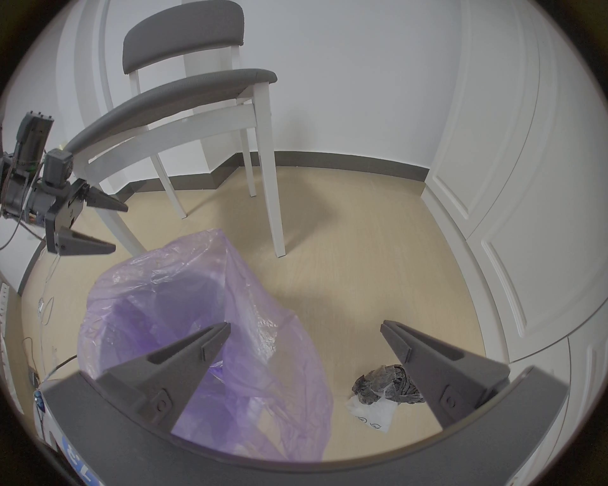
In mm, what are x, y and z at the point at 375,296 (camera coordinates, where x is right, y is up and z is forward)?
(189, -138, 398)

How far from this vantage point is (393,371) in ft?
0.649

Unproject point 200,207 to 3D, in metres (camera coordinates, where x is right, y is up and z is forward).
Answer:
(-0.470, 0.167, 0.664)

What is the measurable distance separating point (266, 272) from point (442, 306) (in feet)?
1.695

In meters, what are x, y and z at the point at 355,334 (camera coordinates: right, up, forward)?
(0.118, -0.209, 0.337)

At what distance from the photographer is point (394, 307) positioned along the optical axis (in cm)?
37.5

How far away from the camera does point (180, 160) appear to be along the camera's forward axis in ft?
2.141

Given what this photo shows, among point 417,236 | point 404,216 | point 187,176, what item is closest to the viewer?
point 417,236

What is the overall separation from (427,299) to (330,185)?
0.626 meters

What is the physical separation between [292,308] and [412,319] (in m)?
0.308

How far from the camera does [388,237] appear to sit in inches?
21.20

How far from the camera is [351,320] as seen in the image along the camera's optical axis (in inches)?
14.14

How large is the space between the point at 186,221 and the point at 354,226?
2.228 ft

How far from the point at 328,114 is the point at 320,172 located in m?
0.311

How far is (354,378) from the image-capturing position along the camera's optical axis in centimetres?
27.3

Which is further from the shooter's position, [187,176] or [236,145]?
[236,145]

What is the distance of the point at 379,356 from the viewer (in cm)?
29.9

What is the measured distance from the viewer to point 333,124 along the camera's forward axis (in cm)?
72.4

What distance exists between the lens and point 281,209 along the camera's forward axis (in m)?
0.638

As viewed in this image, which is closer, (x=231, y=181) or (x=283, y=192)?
(x=283, y=192)

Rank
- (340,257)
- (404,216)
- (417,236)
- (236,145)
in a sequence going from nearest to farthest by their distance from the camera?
(340,257), (417,236), (404,216), (236,145)

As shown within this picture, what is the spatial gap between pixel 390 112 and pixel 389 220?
1.875 ft

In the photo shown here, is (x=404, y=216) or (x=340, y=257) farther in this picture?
(x=404, y=216)
